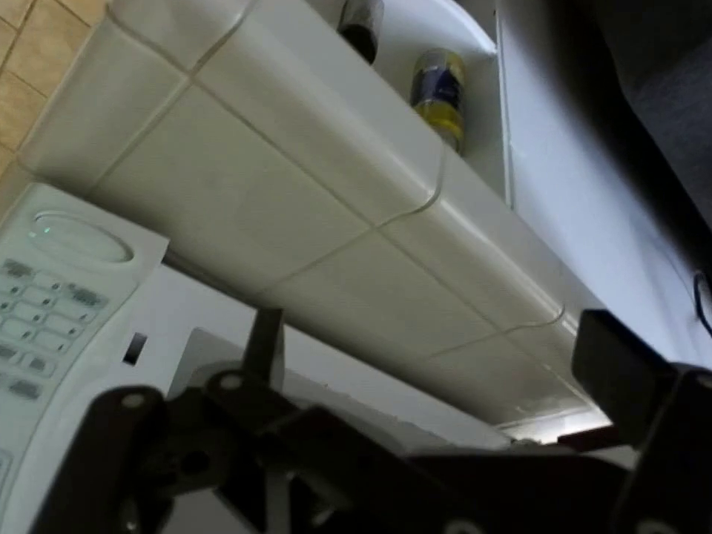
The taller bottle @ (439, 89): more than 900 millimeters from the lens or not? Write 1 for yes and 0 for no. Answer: 0
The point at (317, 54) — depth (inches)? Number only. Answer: 12.0
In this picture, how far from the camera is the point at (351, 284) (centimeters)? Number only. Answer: 42.9
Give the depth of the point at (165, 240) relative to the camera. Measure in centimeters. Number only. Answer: 39.1
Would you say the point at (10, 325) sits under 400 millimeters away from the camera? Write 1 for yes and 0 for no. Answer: 1
